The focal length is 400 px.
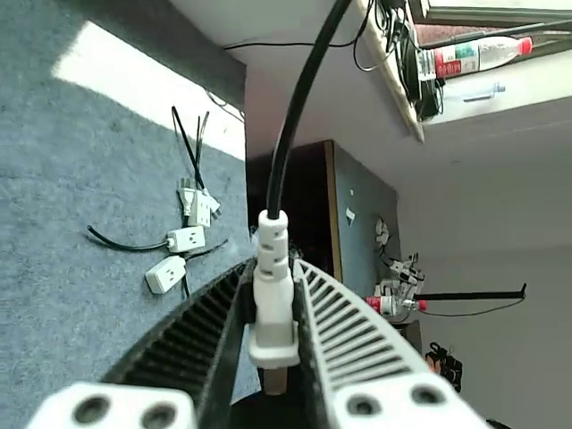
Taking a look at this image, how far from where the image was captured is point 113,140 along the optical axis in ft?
1.497

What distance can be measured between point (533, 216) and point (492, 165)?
272 mm

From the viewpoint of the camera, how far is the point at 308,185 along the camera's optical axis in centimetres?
136.0

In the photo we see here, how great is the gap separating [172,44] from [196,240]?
280 mm

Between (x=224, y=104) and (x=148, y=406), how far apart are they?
0.636m

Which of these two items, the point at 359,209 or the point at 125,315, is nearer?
the point at 125,315

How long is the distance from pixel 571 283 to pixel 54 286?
166.0cm

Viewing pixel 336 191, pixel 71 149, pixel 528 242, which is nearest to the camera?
pixel 71 149

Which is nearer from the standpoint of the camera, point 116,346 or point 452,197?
point 116,346

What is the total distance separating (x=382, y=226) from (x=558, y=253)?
622mm

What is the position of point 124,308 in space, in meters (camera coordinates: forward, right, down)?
(0.440, -0.176, 0.101)

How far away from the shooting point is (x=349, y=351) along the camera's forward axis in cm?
9.0

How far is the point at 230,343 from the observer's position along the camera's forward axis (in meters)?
0.102

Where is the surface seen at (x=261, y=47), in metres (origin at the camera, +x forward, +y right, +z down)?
(0.655, -0.040, -0.272)

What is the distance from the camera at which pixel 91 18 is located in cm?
45.1

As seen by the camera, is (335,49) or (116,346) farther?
(335,49)

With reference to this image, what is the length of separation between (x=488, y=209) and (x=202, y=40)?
52.13 inches

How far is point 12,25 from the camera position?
370 millimetres

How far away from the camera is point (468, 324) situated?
1649 millimetres

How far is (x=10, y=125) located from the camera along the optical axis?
35.8cm

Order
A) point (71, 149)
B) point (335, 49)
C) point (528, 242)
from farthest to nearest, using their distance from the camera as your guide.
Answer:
1. point (528, 242)
2. point (335, 49)
3. point (71, 149)

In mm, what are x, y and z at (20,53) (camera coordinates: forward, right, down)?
(374, -247, -151)

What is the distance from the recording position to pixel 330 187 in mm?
1147
